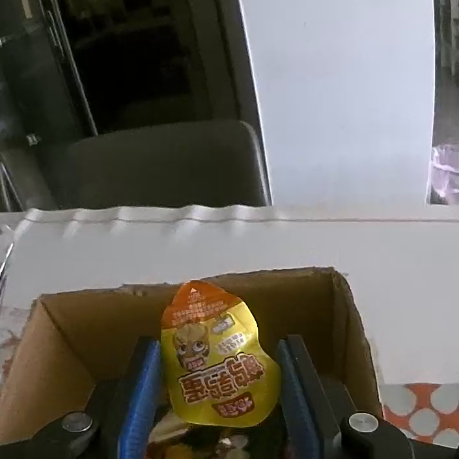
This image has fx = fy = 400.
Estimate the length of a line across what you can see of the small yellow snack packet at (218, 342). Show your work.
True span ≈ 4.3 cm
Edges: (212, 285), (227, 425)
Span in the image = sqrt((227 - 212)^2 + (425 - 285)^2) = 141 px
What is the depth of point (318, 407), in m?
0.08
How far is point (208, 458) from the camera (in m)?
0.30
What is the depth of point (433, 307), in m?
0.39
